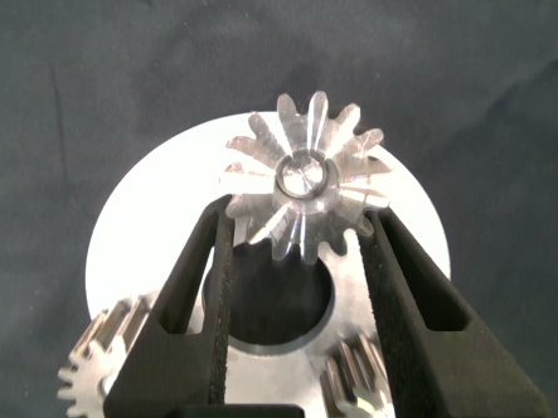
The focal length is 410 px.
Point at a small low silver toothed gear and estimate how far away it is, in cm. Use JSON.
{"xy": [299, 184], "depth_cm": 10.0}
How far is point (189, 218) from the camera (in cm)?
14.7
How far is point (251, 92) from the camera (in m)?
0.141
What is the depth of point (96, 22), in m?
0.134
